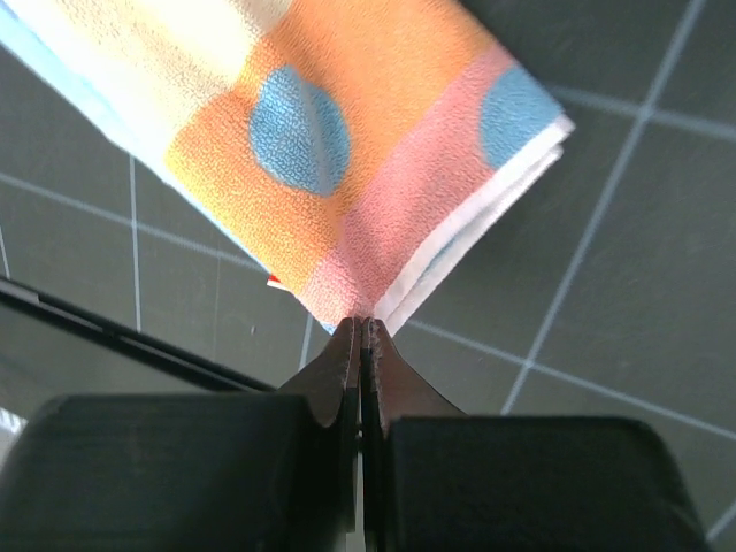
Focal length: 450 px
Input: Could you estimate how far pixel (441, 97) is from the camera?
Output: About 0.150m
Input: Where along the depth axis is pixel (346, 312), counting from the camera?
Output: About 0.151m
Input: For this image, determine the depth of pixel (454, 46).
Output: About 0.147m
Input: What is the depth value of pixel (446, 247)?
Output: About 0.156m
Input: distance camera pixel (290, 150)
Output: About 0.149m
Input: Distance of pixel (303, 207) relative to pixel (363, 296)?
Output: About 0.036m
